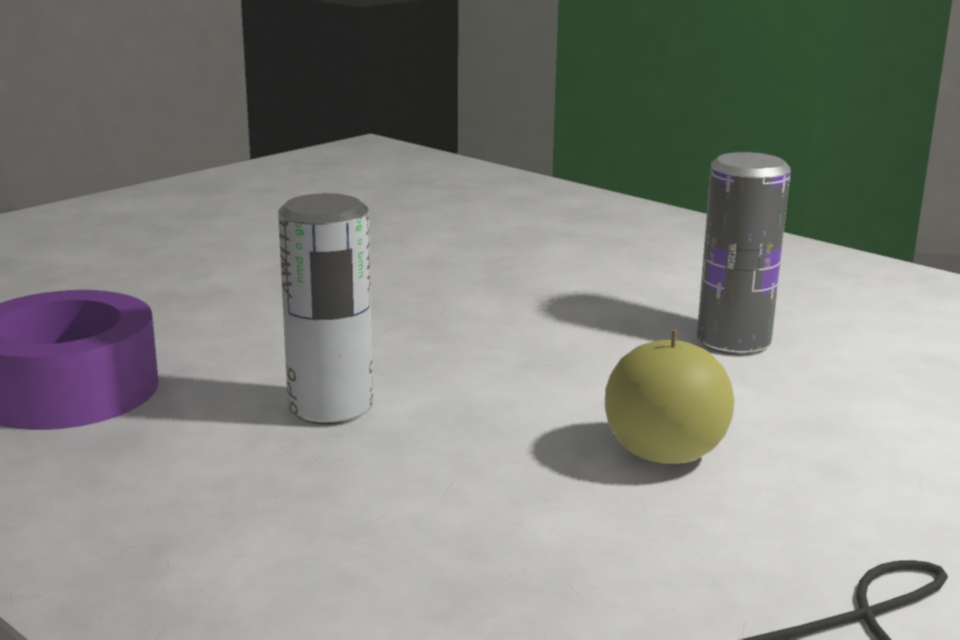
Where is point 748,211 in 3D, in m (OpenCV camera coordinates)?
(0.179, -0.072, 0.817)

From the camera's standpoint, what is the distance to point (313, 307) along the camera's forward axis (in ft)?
2.359

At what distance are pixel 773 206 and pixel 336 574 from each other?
398 millimetres

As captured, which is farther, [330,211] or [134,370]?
[134,370]

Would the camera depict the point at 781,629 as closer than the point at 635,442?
Yes

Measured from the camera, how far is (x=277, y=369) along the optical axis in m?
0.828

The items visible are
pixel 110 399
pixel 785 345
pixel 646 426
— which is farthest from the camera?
pixel 785 345

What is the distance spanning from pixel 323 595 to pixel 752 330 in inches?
15.50

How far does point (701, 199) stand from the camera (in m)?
2.125

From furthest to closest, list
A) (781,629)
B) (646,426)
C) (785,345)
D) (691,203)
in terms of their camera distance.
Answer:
(691,203), (785,345), (646,426), (781,629)

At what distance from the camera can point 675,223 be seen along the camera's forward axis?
1.151 m

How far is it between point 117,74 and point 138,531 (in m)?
3.259

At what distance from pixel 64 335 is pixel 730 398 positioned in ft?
1.440

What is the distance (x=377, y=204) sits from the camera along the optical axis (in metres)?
1.198

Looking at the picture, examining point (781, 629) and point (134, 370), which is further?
point (134, 370)

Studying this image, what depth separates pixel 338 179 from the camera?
1282 mm

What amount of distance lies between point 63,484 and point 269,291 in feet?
1.039

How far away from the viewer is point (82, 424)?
0.746 meters

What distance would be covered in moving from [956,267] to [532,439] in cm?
300.2

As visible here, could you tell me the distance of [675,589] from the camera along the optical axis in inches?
23.30

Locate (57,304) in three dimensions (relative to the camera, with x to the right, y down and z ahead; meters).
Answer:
(-0.279, -0.010, 0.810)

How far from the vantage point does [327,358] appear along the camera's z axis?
2.398 ft

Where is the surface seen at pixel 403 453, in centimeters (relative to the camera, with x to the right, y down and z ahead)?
(-4.5, 7.8, 71.8)
